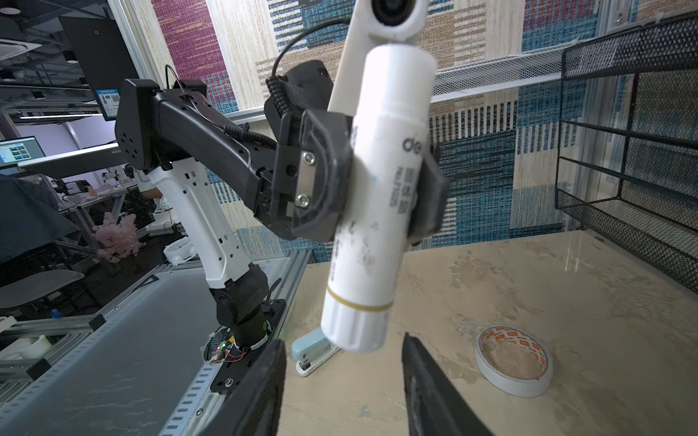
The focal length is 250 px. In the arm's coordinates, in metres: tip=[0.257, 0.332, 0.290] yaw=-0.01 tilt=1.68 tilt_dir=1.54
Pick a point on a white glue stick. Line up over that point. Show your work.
White glue stick: pixel (377, 196)
Going straight down, the gripper lands at: (342, 355)
Offset right in the picture ≈ 0.020 m
Offset up in the picture ≈ 0.001 m
Picture right, in the arm's axes = (cos(yaw), sin(yaw)) = (cos(-0.01), sin(-0.01)) = (1.000, -0.010)
Picture up, in the arm's axes = (-sin(yaw), cos(yaw)) = (0.010, 1.000)
Move = offset right × picture right + offset up × picture up = 0.020 × (1.000, -0.010) + 0.001 × (0.010, 1.000) = (0.020, 0.001) m
Target = tip + move = (0.257, 0.332) + (0.020, 0.001) = (0.277, 0.333) m
Distance to move = √(0.020² + 0.001²) = 0.02002 m
Already lined up (within 0.02 m)? 0.02002 ≥ 0.02, so no
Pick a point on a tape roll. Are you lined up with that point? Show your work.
Tape roll: pixel (513, 362)
Going straight down, the gripper lands at: (342, 355)
Offset right in the picture ≈ 0.207 m
Offset up in the picture ≈ 0.187 m (measured parallel to the ground, though from here the point appears below the landing spot)
Picture right, in the arm's axes = (cos(yaw), sin(yaw)) = (cos(-0.01), sin(-0.01)) = (1.000, -0.010)
Picture up, in the arm's axes = (-sin(yaw), cos(yaw)) = (0.010, 1.000)
Move = offset right × picture right + offset up × picture up = 0.207 × (1.000, -0.010) + 0.187 × (0.010, 1.000) = (0.209, 0.185) m
Target = tip + move = (0.257, 0.332) + (0.209, 0.185) = (0.466, 0.517) m
Distance to move = √(0.209² + 0.185²) = 0.279 m
Lined up (within 0.02 m)? 0.279 ≥ 0.02, so no
